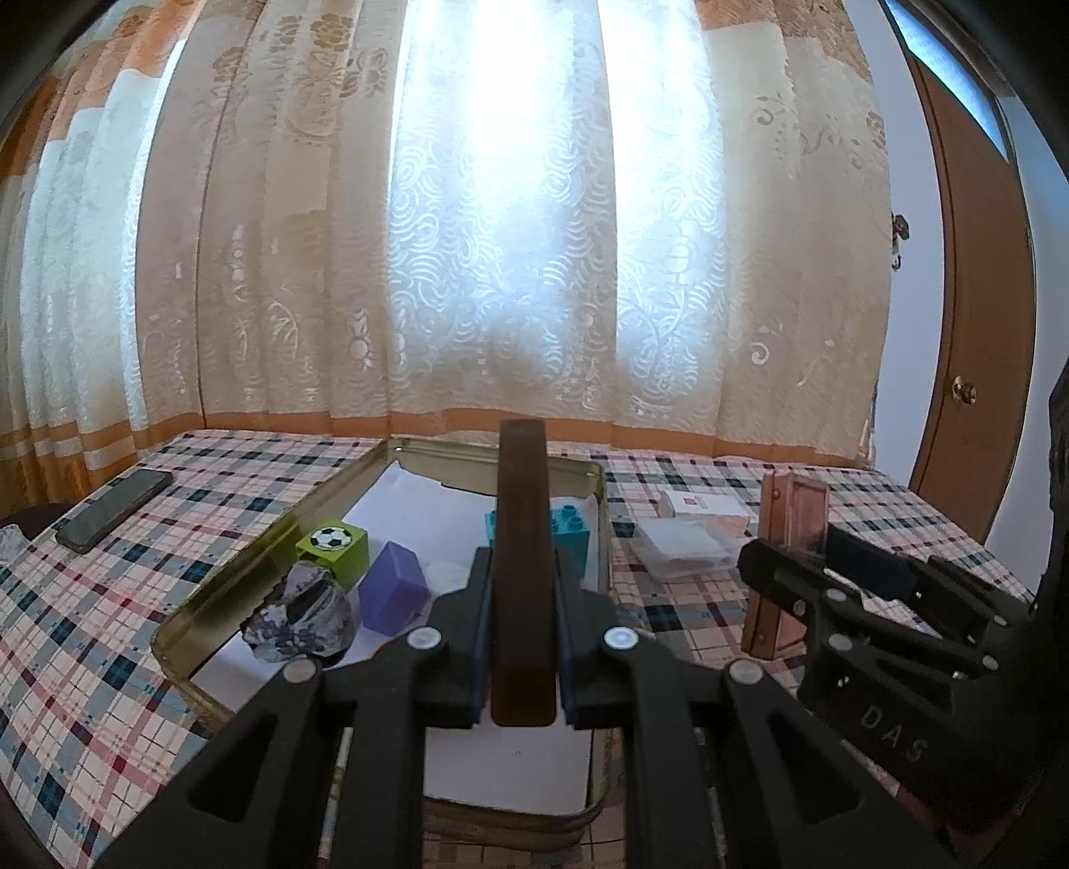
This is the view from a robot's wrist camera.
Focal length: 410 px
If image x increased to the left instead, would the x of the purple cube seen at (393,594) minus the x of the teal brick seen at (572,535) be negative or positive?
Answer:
positive
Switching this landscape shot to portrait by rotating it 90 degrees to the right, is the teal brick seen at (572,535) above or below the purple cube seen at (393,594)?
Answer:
below
